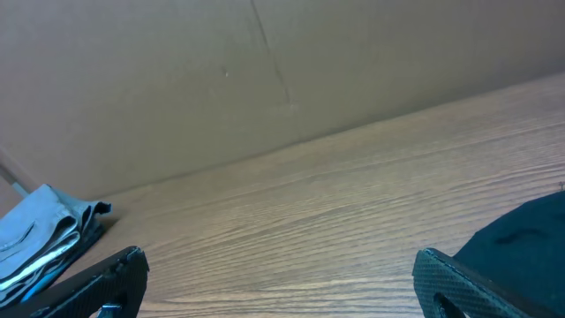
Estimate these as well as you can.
<question>How far is the black fabric at <513, 252> laterally from where the fingertips are?</question>
<answer>Right 205 millimeters.</answer>
<question>Is the black fabric at <513, 252> still farther away than 170 millimeters along the line the tool tip is pointing? Answer yes or no.</question>
<answer>No.</answer>
